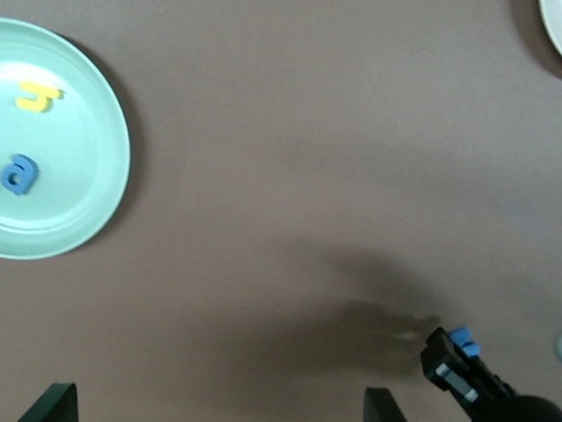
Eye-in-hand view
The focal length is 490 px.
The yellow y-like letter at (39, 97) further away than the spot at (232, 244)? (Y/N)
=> N
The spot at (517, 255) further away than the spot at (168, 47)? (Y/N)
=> Y
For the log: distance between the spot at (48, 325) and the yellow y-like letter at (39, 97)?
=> around 8.6 inches
